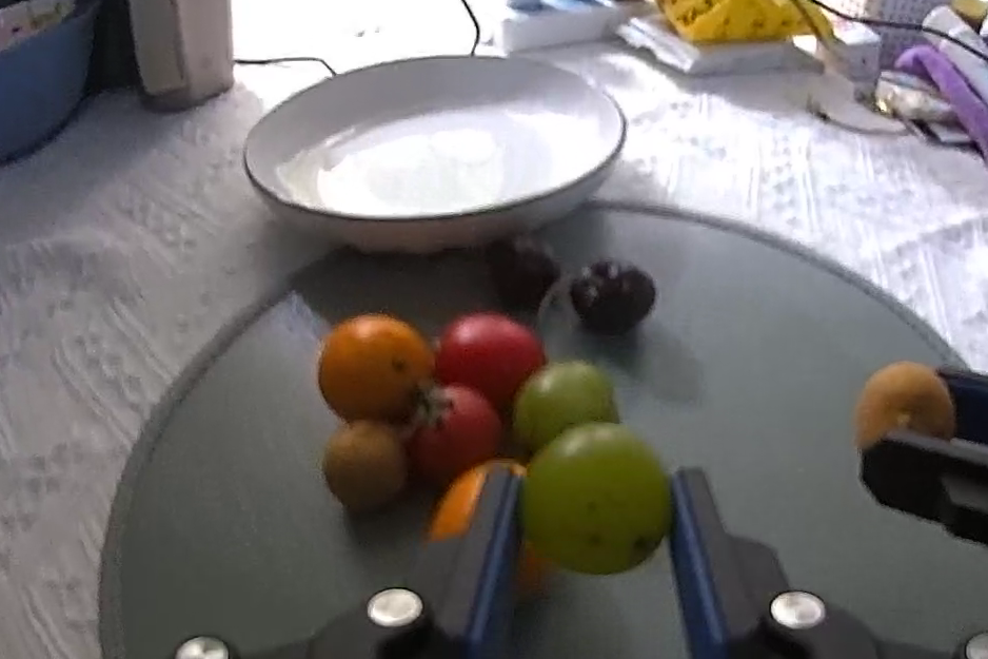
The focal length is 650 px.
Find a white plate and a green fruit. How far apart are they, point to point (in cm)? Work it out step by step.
White plate: pixel (427, 153), depth ≈ 30.2 cm
Green fruit: pixel (596, 496), depth ≈ 10.7 cm
Offset in the image plane ≈ 14.0 cm
Depth offset = 30.2 - 10.7 = 19.5 cm
Total distance = sqrt(offset in the image plane^2 + depth offset^2) = sqrt(14.0^2 + 19.5^2) = 24.0 cm
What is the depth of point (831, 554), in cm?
17.4
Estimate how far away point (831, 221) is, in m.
0.303
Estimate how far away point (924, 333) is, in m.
0.245
